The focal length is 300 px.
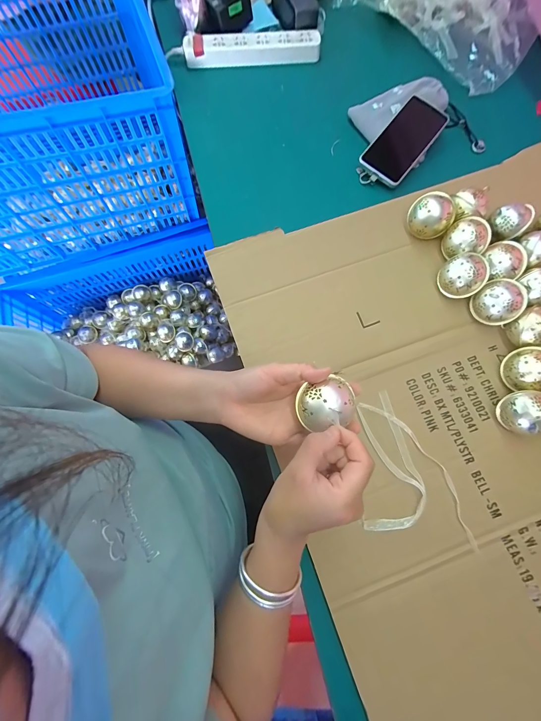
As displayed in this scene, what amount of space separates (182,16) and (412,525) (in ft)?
3.193

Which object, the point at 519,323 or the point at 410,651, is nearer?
the point at 410,651

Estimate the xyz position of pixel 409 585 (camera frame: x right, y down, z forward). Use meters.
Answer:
(0.162, 0.261, 0.348)

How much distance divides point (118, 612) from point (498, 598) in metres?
0.408

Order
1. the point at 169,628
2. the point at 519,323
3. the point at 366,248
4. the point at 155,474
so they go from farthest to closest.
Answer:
the point at 366,248
the point at 519,323
the point at 155,474
the point at 169,628

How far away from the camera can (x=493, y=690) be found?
1.076ft

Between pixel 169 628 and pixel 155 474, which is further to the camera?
pixel 155 474

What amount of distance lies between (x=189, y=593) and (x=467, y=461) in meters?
0.355

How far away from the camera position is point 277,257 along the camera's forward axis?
465 mm

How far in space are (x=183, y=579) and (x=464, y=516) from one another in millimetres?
331

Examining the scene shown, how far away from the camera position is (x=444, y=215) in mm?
426

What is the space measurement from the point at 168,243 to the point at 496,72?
0.842 m

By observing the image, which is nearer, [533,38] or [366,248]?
[366,248]

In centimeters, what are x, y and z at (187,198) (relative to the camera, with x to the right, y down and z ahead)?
(-23.2, -45.4, 84.0)

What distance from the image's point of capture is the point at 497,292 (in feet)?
1.279

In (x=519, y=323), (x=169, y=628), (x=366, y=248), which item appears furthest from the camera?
(x=366, y=248)

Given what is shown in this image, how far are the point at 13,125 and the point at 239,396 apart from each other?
66.5 centimetres

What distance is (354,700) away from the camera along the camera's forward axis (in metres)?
0.330

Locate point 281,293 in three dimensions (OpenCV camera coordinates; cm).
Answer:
(1.6, -10.1, 45.2)

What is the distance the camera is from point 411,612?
34.5cm

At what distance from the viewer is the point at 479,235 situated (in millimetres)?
412

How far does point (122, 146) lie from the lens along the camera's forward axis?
643mm

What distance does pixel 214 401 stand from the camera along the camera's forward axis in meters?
0.313
